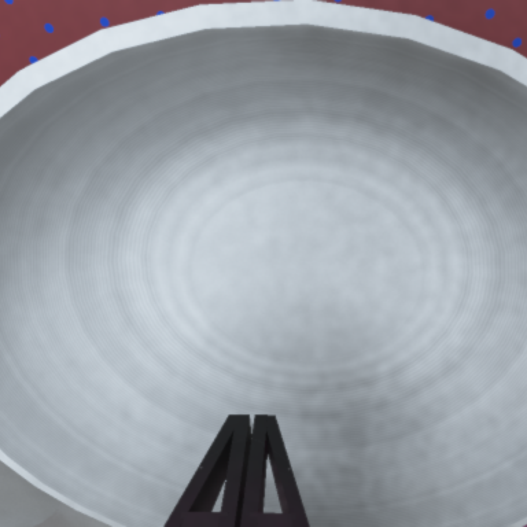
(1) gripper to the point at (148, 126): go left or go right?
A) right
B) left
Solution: B
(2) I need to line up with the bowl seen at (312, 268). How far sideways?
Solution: 11 mm to the right
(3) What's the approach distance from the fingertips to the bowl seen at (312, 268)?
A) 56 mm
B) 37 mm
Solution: A
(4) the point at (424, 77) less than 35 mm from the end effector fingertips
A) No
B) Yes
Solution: A
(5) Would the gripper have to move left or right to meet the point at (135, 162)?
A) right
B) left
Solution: B
